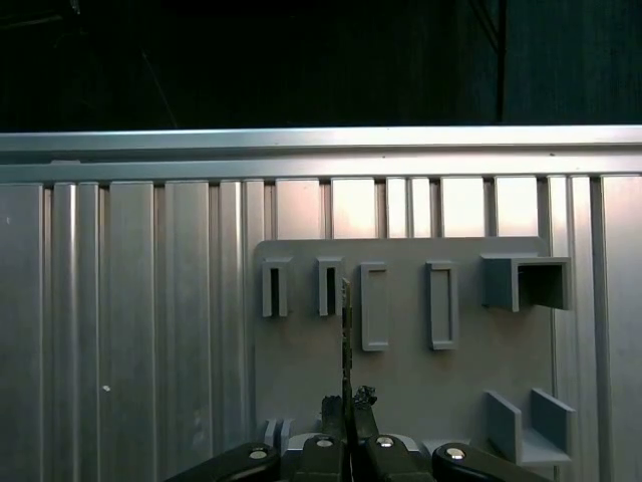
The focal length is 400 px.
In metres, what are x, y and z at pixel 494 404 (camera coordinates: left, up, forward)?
(-0.118, -0.107, 0.267)

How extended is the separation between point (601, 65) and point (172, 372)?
1.411 m

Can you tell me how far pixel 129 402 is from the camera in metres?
0.279

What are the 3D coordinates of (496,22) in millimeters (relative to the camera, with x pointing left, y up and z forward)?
(-470, 596, 1049)

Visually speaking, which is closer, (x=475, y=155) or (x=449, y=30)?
(x=475, y=155)

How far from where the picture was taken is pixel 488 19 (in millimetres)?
1030

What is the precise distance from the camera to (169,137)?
0.285 metres

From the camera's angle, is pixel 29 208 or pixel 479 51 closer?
pixel 29 208

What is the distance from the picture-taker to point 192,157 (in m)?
0.288

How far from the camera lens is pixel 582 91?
3.740 ft

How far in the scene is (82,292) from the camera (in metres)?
0.281

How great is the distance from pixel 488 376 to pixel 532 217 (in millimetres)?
118

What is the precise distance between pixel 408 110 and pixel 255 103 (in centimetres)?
43.2

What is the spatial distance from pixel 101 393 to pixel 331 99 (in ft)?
3.288

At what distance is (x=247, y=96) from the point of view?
111.3 centimetres

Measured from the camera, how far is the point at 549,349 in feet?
0.918

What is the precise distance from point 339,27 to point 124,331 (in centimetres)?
111.0

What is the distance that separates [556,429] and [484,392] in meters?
0.047

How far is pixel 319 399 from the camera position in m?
0.276

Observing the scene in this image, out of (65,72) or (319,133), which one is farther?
(65,72)

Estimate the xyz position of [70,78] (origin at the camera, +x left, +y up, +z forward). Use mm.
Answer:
(700, 471, 1105)
